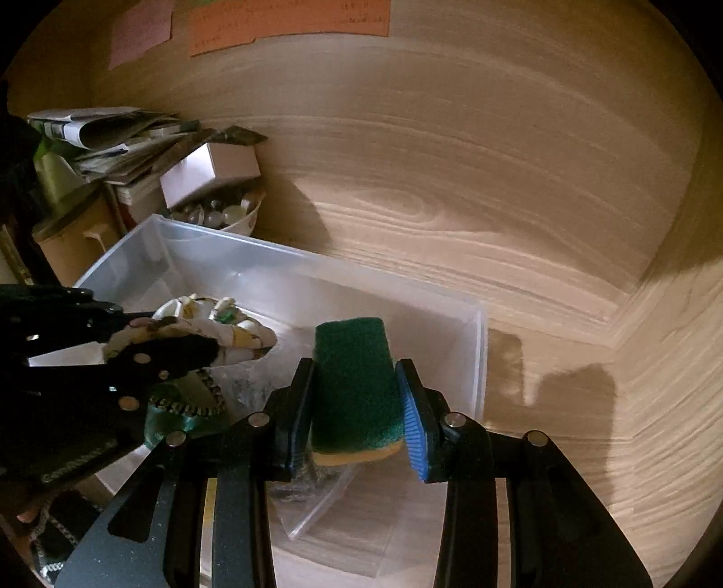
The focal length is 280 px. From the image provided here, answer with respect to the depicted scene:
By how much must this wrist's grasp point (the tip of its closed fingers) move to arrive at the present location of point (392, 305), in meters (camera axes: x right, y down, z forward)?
(0.021, -0.032, 0.032)

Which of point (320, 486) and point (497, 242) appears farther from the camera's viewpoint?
point (497, 242)

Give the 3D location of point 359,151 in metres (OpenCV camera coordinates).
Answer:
(0.005, -0.126, 0.218)

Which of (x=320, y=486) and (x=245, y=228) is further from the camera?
(x=245, y=228)

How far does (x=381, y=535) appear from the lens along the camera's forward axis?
0.116 meters

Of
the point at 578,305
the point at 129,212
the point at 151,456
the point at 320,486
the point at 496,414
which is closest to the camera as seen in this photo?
the point at 151,456

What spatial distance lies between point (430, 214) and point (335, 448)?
0.695 ft

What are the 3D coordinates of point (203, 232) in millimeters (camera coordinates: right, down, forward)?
(-105, -46, 172)

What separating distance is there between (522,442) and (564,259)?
0.234 metres

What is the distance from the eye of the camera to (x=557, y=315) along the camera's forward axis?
24.3 centimetres

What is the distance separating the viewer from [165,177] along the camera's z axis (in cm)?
19.8

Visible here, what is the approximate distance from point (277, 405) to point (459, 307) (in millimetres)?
105

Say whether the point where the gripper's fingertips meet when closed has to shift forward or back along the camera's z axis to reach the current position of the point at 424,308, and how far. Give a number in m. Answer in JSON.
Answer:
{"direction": "forward", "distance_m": 0.023}

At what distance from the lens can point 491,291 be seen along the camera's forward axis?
0.874 ft

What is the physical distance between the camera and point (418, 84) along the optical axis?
0.536 feet

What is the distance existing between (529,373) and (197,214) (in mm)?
317

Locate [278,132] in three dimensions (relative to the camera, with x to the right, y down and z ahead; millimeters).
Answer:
(-70, -155, 222)

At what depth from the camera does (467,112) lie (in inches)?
6.60

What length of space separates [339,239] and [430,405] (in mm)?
226

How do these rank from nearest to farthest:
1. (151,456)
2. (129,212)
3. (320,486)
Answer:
(151,456), (320,486), (129,212)

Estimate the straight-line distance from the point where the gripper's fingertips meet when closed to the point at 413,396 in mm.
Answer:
43

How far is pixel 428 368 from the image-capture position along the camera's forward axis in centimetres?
18.2

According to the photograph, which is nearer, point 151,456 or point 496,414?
point 151,456

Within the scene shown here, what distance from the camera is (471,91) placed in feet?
0.506

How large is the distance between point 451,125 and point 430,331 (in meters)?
0.159

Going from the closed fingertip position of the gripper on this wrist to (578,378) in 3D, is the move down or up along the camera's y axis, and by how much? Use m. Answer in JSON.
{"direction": "down", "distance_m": 0.038}

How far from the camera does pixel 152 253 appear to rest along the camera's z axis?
0.621 ft
